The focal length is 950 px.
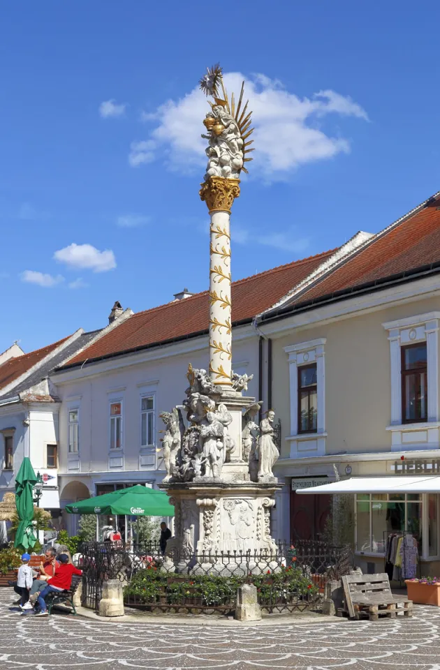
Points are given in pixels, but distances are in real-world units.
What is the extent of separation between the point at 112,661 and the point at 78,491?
2593 cm

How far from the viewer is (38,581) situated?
15.7 metres

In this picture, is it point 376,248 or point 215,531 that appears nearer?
point 215,531

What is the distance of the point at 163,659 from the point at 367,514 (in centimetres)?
1128

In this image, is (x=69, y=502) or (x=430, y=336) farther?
(x=69, y=502)

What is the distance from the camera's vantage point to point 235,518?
51.7ft

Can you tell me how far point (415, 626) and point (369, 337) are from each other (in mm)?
9356

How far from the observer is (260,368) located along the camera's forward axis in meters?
25.5

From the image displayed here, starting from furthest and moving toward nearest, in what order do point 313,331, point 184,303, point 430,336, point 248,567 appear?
point 184,303 → point 313,331 → point 430,336 → point 248,567

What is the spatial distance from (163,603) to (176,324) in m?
17.9

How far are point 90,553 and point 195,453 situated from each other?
254 centimetres

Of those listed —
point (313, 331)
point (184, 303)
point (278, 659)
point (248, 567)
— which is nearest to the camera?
point (278, 659)

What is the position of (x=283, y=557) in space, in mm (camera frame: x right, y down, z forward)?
(1073, 3736, 15875)

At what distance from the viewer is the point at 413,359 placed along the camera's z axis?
67.6 ft

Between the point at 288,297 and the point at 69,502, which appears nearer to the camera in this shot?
the point at 288,297

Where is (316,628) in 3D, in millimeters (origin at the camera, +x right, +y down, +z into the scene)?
(1349, 4127, 13281)

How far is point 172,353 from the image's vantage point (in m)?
29.5

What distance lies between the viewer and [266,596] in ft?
47.2

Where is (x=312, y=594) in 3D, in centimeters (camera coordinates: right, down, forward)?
(147, 413, 1502)

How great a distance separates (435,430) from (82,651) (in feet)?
34.0

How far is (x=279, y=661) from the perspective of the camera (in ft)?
34.9

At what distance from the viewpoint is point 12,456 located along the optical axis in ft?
122

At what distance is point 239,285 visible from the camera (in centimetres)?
3153
